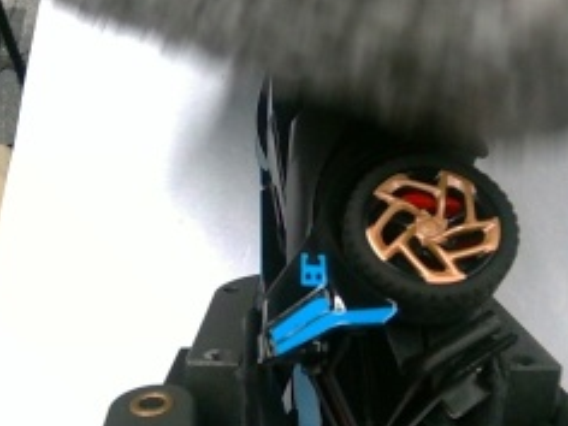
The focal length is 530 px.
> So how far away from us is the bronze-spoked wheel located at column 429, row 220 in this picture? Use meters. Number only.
0.070
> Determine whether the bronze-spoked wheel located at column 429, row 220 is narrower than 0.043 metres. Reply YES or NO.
YES
